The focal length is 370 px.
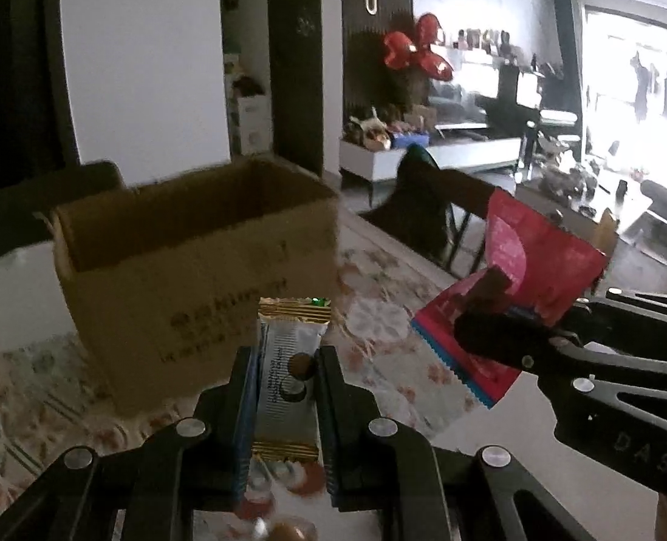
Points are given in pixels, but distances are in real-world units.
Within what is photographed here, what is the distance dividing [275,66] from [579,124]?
11.467 ft

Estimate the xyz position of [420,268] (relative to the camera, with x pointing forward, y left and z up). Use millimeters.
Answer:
(495, -117, 2)

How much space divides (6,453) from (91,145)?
121.0 centimetres

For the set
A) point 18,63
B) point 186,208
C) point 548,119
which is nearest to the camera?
point 186,208

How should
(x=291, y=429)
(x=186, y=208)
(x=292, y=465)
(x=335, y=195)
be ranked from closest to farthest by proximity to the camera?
(x=291, y=429) < (x=292, y=465) < (x=335, y=195) < (x=186, y=208)

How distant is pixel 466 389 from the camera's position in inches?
12.78

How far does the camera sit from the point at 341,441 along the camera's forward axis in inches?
3.31

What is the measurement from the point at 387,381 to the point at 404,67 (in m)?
2.63

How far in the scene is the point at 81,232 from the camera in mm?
298

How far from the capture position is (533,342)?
12.2 cm

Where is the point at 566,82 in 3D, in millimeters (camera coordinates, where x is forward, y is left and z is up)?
(3435, -2892, 2200)

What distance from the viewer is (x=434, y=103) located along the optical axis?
2754 millimetres

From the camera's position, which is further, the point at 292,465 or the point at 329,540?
the point at 292,465

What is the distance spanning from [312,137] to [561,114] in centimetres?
275.5

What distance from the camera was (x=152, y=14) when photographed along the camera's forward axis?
0.97 meters

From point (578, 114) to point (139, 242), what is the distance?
4.79 m

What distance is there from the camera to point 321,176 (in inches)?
116.75

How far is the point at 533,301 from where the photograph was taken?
132mm

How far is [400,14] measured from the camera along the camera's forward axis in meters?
2.26

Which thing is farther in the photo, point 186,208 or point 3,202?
point 3,202

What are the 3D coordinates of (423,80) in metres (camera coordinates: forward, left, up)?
(2.474, -0.703, 1.394)

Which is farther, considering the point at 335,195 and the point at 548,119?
the point at 548,119

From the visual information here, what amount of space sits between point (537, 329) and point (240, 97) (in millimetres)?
3643
